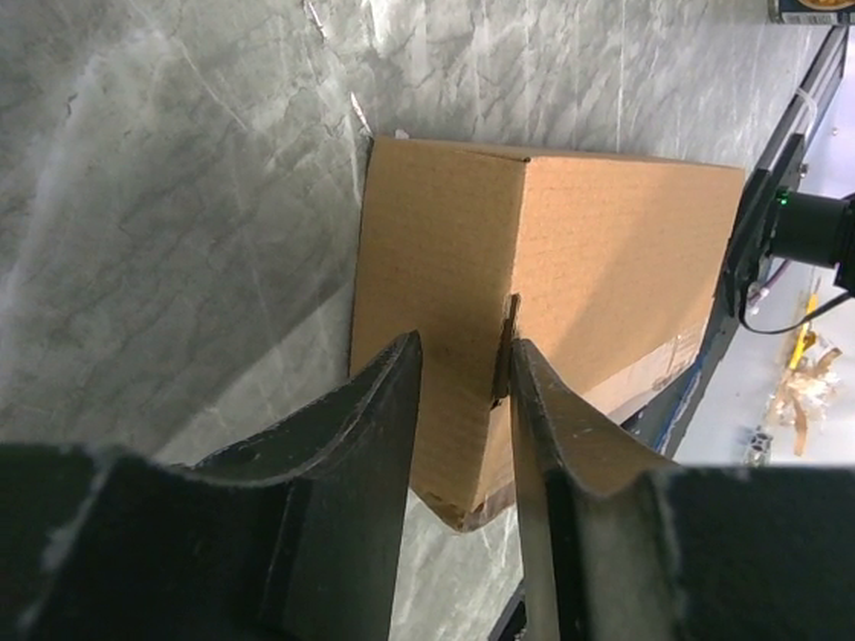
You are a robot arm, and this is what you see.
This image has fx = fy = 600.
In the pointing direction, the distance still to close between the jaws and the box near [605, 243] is 4.0 cm.
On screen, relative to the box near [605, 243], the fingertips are lower.
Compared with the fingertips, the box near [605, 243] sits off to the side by 4.0 cm to the right.
